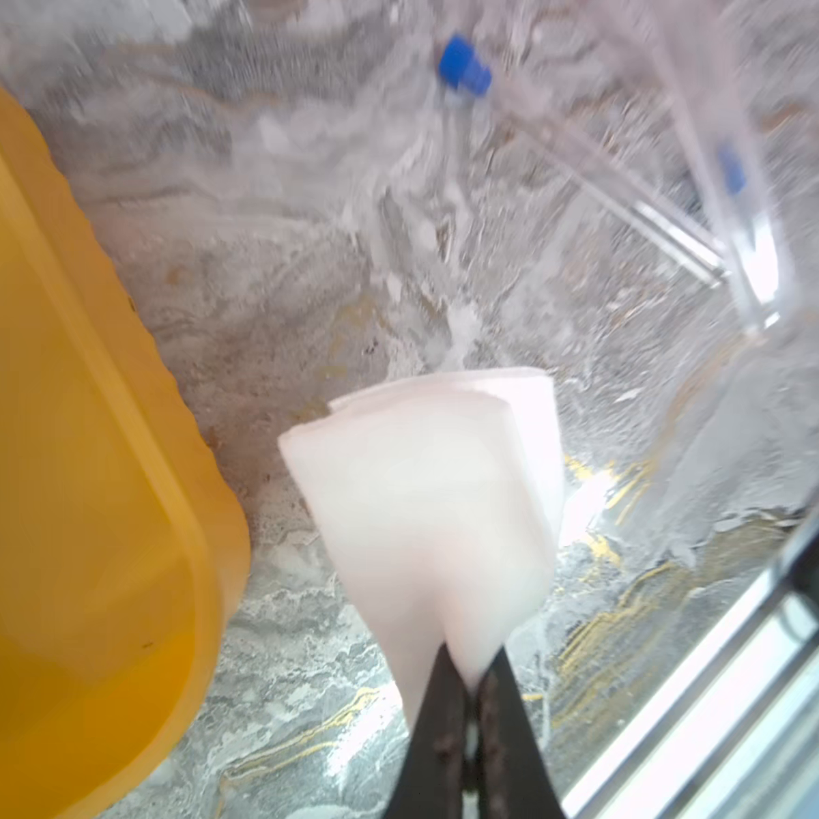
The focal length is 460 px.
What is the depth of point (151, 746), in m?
0.119
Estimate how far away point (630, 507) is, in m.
0.209
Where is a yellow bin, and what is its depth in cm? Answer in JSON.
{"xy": [1, 426], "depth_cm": 17.0}
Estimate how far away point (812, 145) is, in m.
0.225
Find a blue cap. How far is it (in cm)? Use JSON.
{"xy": [465, 67], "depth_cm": 18.9}
